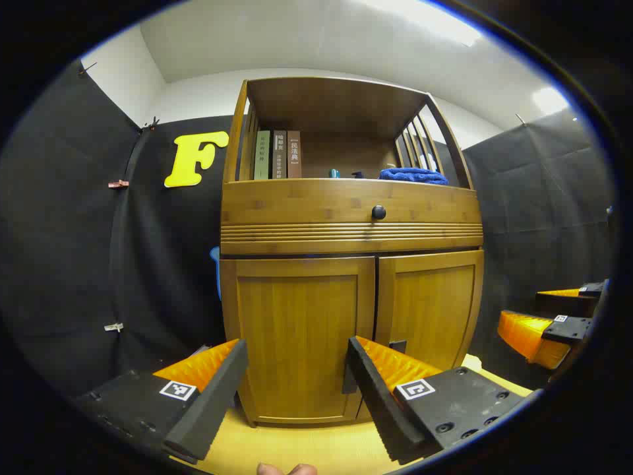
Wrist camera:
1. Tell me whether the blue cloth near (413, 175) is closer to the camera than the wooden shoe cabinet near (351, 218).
No
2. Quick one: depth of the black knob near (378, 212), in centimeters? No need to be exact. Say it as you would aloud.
Thirty-seven centimetres
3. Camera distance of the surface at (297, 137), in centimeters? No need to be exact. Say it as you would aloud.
Sixty-four centimetres
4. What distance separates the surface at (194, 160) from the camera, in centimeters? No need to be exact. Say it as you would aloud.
Seventy-nine centimetres
